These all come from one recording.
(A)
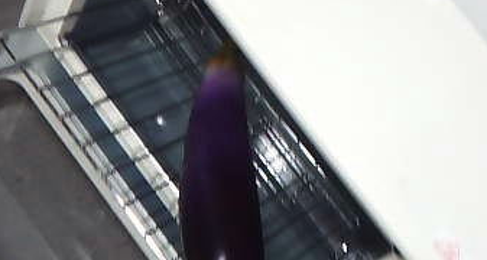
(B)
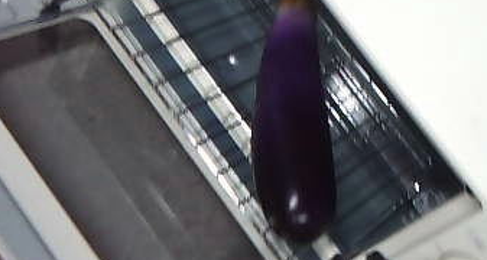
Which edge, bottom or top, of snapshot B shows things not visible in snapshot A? Bottom.
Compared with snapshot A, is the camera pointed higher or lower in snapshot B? Lower.
